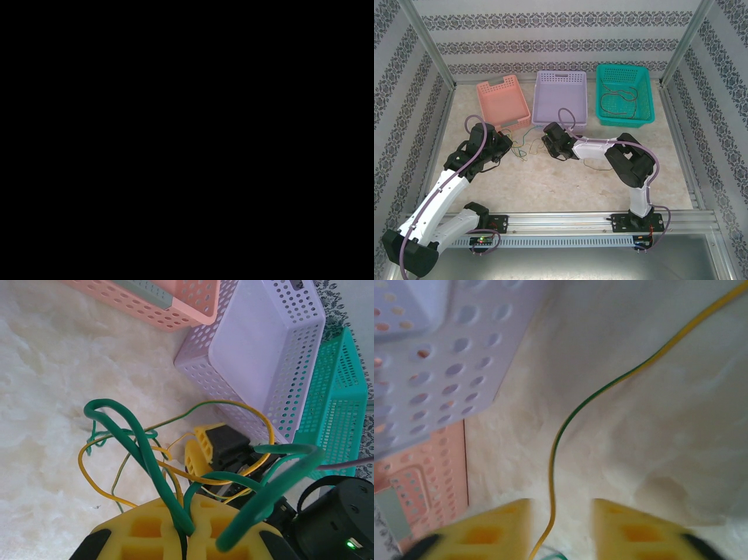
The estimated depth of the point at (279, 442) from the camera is 38.7 cm.
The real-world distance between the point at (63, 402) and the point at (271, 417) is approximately 37.5 cm.
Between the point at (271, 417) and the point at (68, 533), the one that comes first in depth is the point at (68, 533).
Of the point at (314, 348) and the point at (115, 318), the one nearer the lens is the point at (115, 318).
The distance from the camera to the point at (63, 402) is 24.1 cm.
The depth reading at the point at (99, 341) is 26.5 cm.
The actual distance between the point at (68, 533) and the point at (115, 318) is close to 25.1 cm.
